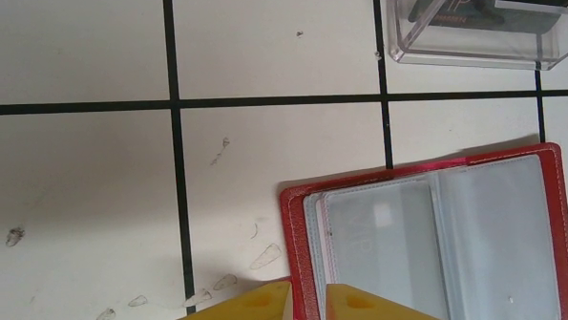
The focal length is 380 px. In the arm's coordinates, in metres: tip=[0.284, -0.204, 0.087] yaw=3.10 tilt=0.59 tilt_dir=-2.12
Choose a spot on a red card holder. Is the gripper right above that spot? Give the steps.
Red card holder: at (308, 319)
Spot straight below the gripper: (254, 247)
Gap right in the image ≈ 0.024 m
Gap up in the image ≈ -0.034 m
Image right, in the arm's axes = (cos(yaw), sin(yaw)) = (cos(3.10), sin(3.10)) = (-0.999, 0.042)
Image up, in the arm's axes = (-sin(yaw), cos(yaw)) = (-0.042, -0.999)
Move = gap right · image right + gap up · image up = 0.024 · (-0.999, 0.042) + (-0.034) · (-0.042, -0.999) = (-0.023, 0.035) m
New position = tip + move = (0.284, -0.204) + (-0.023, 0.035) = (0.261, -0.169) m
Distance to move = √((-0.023)² + 0.035²) = 0.042 m
Lined up (within 0.02 m)? 0.042 ≥ 0.02, so no
